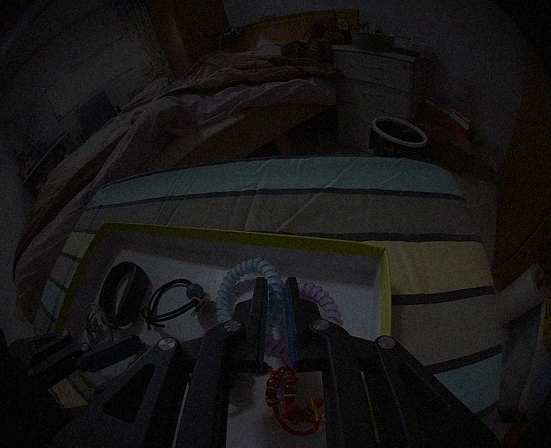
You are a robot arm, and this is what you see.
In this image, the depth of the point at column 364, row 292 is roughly 5 inches.
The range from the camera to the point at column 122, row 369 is 5 inches.
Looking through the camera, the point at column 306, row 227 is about 7 inches away.
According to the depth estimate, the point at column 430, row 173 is 7 inches from the camera.
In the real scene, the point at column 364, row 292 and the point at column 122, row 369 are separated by 8 inches, point to point.
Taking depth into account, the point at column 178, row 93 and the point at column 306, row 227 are 30 inches apart.
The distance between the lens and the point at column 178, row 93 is 24 inches.
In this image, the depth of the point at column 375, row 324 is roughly 4 inches.
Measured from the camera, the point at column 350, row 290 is 5 inches away.
